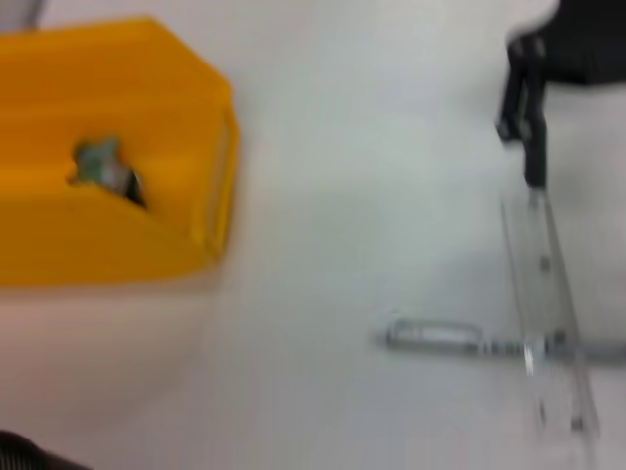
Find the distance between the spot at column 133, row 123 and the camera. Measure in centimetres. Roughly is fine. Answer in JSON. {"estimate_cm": 43}
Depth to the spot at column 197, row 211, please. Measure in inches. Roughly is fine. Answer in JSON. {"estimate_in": 14}
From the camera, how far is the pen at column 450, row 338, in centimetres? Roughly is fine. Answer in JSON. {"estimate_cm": 33}
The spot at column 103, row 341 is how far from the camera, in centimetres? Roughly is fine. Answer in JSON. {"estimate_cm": 38}
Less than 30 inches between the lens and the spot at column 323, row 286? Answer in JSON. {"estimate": true}
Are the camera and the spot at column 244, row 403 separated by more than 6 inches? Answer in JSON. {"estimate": true}
